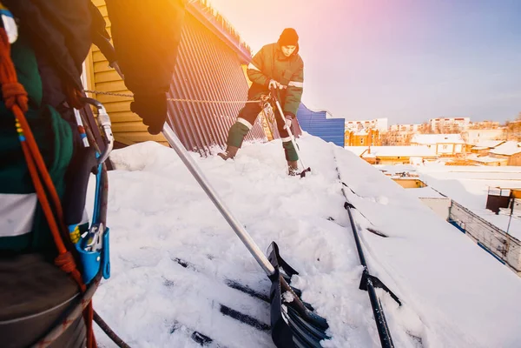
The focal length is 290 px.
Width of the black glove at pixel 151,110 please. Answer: 0.12 metres
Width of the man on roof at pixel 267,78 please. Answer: 0.58 metres
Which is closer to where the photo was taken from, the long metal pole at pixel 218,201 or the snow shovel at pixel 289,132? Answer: The long metal pole
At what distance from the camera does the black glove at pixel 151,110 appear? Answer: 1.13 metres
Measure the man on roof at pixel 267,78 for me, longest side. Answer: 1.57 metres
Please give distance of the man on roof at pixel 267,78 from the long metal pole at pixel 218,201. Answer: 2.33 metres
